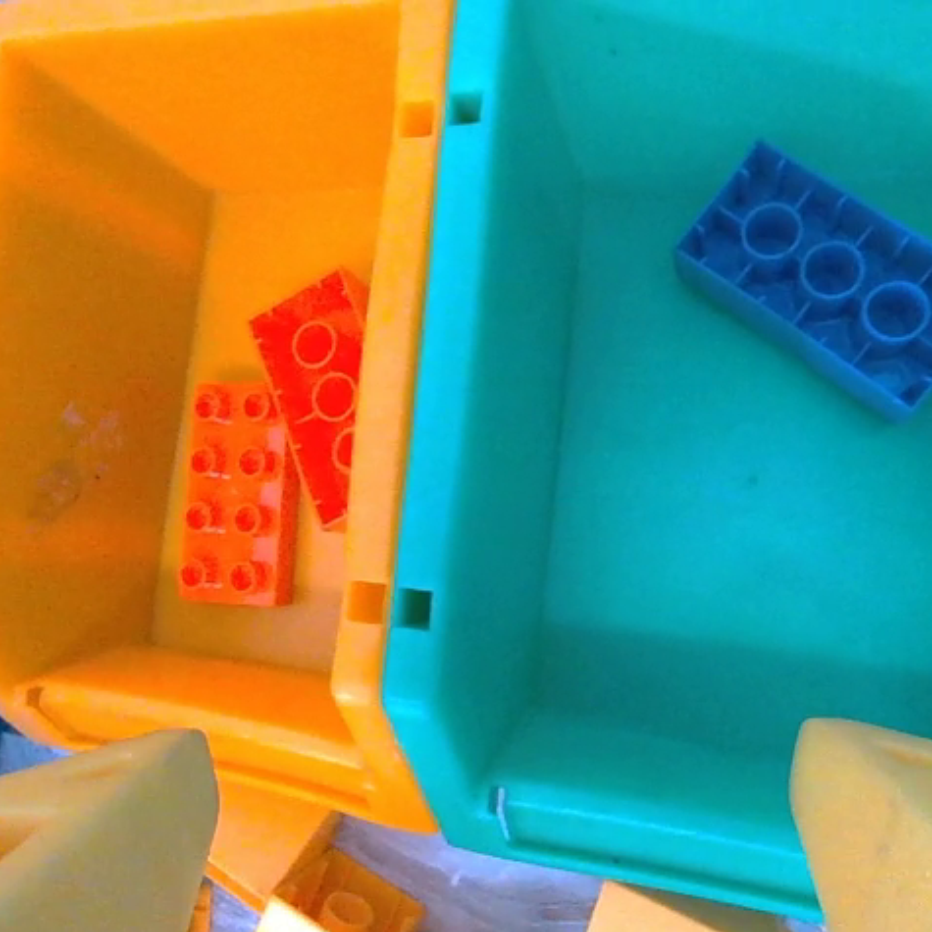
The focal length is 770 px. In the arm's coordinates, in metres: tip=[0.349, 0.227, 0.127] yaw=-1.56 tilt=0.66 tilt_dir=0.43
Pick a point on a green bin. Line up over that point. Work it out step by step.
Green bin: at (513, 589)
Where the gripper would land: (630, 671)
Offset right in the picture ≈ -0.020 m
Offset up in the picture ≈ 0.021 m
Picture right, in the arm's axes = (cos(yaw), sin(yaw)) = (cos(-1.56), sin(-1.56)) = (0.011, -1.000)
Picture up, in the arm's axes = (-sin(yaw), cos(yaw)) = (1.000, 0.011)
Move = offset right * picture right + offset up * picture up = -0.020 * (0.011, -1.000) + 0.021 * (1.000, 0.011) = (0.021, 0.020) m
New position = tip + move = (0.349, 0.227) + (0.021, 0.020) = (0.370, 0.247) m
Distance to move = sqrt(0.021^2 + 0.020^2) = 0.029 m
Already lined up (within 0.02 m)? 0.029 >= 0.02, so no
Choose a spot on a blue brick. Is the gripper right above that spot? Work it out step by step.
Blue brick: at (840, 275)
Where the gripper would land: (630, 671)
Offset right in the picture ≈ 0.054 m
Offset up in the picture ≈ 0.088 m
Picture right, in the arm's axes = (cos(yaw), sin(yaw)) = (cos(-1.56), sin(-1.56)) = (0.011, -1.000)
Picture up, in the arm's axes = (-sin(yaw), cos(yaw)) = (1.000, 0.011)
Move = offset right * picture right + offset up * picture up = 0.054 * (0.011, -1.000) + 0.088 * (1.000, 0.011) = (0.089, -0.053) m
New position = tip + move = (0.349, 0.227) + (0.089, -0.053) = (0.438, 0.174) m
Distance to move = sqrt(0.089^2 + (-0.053)^2) = 0.104 m
Lined up (within 0.02 m)? 0.104 >= 0.02, so no
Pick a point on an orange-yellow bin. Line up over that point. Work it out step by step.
Orange-yellow bin: at (159, 236)
Where the gripper would land: (630, 671)
Offset right in the picture ≈ -0.128 m
Offset up in the picture ≈ 0.125 m
Picture right, in the arm's axes = (cos(yaw), sin(yaw)) = (cos(-1.56), sin(-1.56)) = (0.011, -1.000)
Picture up, in the arm's axes = (-sin(yaw), cos(yaw)) = (1.000, 0.011)
Move = offset right * picture right + offset up * picture up = -0.128 * (0.011, -1.000) + 0.125 * (1.000, 0.011) = (0.124, 0.129) m
New position = tip + move = (0.349, 0.227) + (0.124, 0.129) = (0.473, 0.356) m
Distance to move = sqrt(0.124^2 + 0.129^2) = 0.179 m
Already lined up (within 0.02 m)? 0.179 >= 0.02, so no
